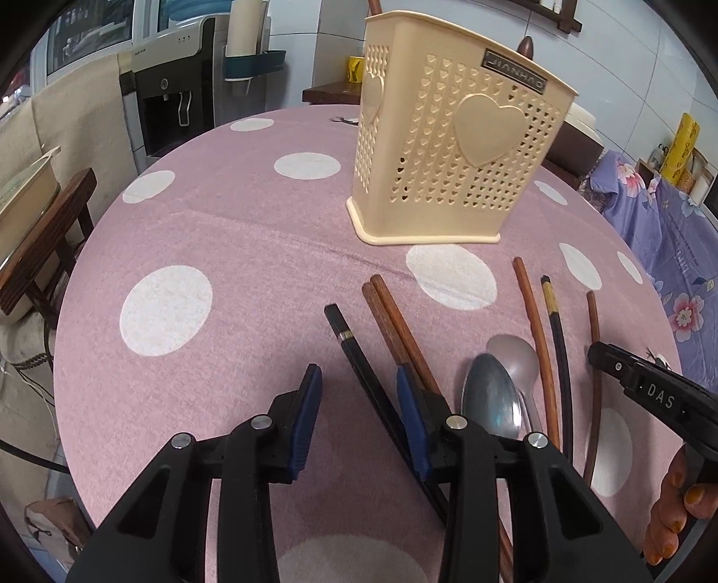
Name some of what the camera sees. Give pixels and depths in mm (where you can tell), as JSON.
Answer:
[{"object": "water dispenser", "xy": [175, 90]}, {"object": "black chopstick", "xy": [354, 354], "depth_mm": 138}, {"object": "cream perforated utensil holder", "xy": [453, 148], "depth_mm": 140}]

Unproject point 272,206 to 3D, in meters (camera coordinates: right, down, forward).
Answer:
(-0.071, -0.077, 0.208)

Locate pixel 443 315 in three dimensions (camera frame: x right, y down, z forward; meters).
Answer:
(0.051, 0.009, 0.163)

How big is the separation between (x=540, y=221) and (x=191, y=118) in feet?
2.599

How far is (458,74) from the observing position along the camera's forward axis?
10.0cm

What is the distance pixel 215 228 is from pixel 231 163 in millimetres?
120

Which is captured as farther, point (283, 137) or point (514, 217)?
point (283, 137)

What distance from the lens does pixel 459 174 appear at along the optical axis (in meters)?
0.158

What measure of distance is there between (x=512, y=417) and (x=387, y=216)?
0.144 m

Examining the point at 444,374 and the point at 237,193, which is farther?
the point at 237,193

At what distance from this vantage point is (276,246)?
18.0cm

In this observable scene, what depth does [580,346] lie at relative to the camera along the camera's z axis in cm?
16.2

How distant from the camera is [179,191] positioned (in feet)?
0.699

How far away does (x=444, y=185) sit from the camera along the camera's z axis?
16.6 cm

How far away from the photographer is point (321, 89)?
59.0 centimetres

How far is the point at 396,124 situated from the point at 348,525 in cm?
19.5

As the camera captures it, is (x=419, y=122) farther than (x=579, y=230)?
No

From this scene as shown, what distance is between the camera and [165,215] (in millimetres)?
190
